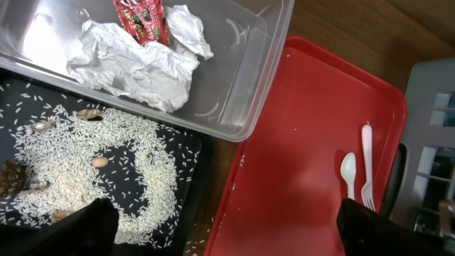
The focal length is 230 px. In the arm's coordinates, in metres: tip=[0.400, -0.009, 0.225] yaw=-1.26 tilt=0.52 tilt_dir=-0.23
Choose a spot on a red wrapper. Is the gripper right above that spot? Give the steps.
Red wrapper: at (141, 13)
Spot straight below the gripper: (178, 150)
Offset right in the picture ≈ -0.049 m
Offset up in the picture ≈ 0.166 m
Picture right, in the arm's axes = (cos(yaw), sin(yaw)) = (cos(-1.26), sin(-1.26)) = (0.306, -0.952)
Picture up, in the arm's axes = (-sin(yaw), cos(yaw)) = (0.952, 0.306)
Move = offset right * picture right + offset up * picture up = -0.049 * (0.306, -0.952) + 0.166 * (0.952, 0.306) = (0.143, 0.097) m
Goal = tip + move = (0.400, -0.009) + (0.143, 0.097) = (0.543, 0.088) m
Length of the move = sqrt(0.143^2 + 0.097^2) = 0.173 m
Lined up (within 0.02 m)? 0.173 >= 0.02, so no
